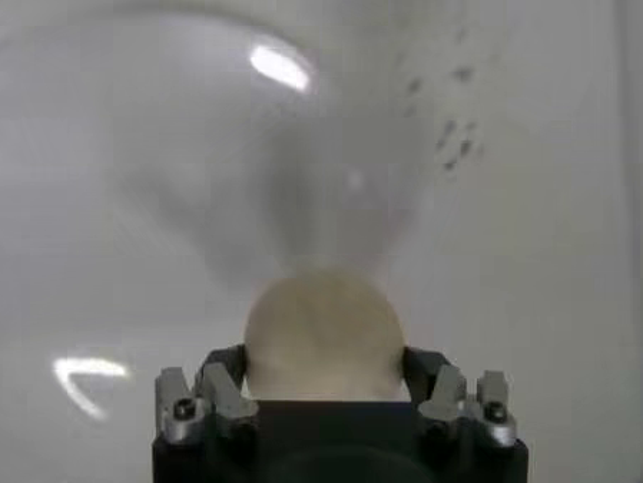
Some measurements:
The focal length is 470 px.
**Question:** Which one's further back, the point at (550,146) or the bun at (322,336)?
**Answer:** point at (550,146)

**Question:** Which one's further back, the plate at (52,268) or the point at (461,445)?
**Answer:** plate at (52,268)

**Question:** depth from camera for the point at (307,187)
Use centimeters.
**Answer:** 32.2

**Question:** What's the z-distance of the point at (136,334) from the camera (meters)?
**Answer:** 0.296

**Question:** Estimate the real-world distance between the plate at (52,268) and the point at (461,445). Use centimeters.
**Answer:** 25.3

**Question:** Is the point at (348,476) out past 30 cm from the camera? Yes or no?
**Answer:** no

